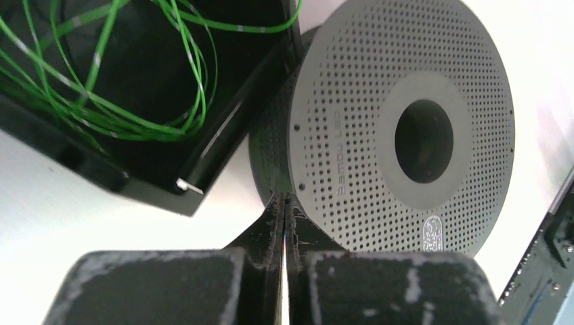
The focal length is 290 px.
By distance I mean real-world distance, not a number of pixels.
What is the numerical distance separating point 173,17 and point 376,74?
113 mm

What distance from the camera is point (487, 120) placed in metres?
0.210

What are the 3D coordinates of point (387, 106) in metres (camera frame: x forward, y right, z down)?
(0.168, 0.057, -0.033)

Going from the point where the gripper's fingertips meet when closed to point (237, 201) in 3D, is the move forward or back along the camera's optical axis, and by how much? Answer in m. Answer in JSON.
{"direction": "forward", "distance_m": 0.053}

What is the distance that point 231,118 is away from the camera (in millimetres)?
155

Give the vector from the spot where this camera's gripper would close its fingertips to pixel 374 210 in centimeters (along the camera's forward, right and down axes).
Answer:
(1.9, 5.2, 1.0)

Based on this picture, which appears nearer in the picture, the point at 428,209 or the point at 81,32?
the point at 81,32

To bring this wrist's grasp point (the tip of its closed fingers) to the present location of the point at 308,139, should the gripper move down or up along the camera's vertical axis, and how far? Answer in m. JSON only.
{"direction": "up", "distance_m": 0.030}

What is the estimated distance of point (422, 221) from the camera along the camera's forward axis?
0.186m

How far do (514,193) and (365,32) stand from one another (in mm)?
319

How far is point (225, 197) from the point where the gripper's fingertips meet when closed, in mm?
64

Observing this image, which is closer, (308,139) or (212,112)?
(308,139)

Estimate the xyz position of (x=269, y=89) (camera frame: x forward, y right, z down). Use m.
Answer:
(0.171, -0.011, -0.044)

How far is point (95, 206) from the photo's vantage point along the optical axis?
165 mm

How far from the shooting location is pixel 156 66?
0.571ft

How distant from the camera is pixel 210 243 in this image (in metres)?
0.195

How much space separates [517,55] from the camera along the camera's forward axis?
340 millimetres

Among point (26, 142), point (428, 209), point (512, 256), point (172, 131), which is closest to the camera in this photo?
point (26, 142)

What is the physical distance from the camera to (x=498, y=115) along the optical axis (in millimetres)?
216

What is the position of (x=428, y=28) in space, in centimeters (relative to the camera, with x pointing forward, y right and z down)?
(17.9, 8.7, -8.4)

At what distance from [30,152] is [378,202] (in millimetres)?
192

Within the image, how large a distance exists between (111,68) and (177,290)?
0.174 metres

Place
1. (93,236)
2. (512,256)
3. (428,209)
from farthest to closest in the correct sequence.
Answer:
(512,256)
(428,209)
(93,236)

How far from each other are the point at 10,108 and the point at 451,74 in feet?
0.730

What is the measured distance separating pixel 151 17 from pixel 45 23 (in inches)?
2.05

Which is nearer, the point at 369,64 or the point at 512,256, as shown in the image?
the point at 369,64

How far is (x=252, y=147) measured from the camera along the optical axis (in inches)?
7.98
